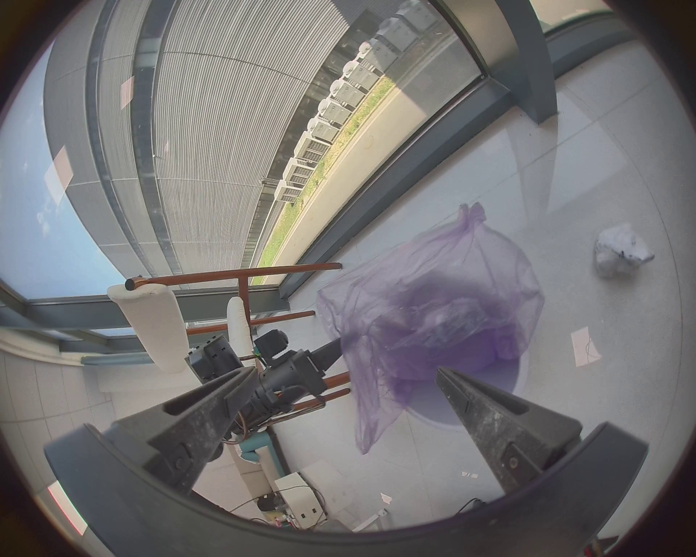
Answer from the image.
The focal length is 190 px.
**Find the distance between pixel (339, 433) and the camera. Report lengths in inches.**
About 33.7 inches

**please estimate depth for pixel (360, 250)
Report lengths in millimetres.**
About 659 millimetres

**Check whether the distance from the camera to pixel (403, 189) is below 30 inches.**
Yes

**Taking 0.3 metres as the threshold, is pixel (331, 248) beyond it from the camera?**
Yes

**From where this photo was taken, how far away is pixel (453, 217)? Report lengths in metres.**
About 0.399 metres

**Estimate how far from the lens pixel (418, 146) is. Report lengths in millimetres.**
About 393 millimetres

